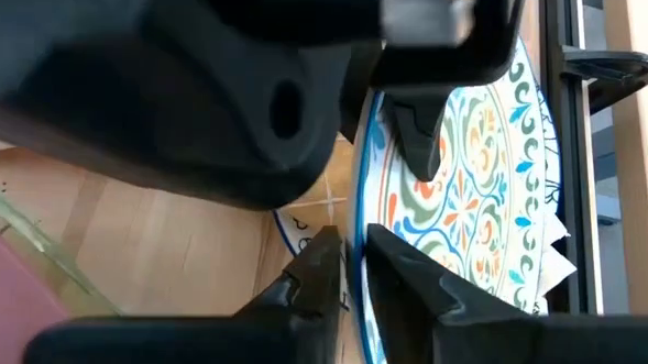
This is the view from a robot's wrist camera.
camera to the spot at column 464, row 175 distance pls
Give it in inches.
6.9 inches.
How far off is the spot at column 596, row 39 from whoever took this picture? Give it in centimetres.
32.7 centimetres.
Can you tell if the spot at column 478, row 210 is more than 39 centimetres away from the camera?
Nope.
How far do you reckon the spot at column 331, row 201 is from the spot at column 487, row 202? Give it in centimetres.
8.8 centimetres.
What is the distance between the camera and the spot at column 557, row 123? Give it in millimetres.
282 millimetres.
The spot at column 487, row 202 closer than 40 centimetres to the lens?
Yep.
